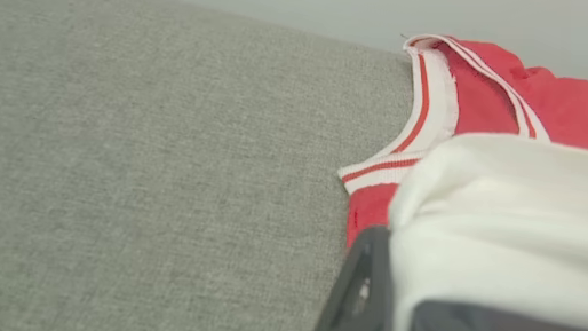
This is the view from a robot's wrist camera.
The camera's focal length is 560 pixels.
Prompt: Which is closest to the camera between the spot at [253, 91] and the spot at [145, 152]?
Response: The spot at [145, 152].

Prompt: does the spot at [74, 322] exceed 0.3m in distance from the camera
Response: no

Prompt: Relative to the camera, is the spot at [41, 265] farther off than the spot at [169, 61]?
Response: no

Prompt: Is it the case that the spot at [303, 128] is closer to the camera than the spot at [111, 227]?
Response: no

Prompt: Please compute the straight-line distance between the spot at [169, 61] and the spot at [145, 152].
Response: Around 0.074m, point to point.

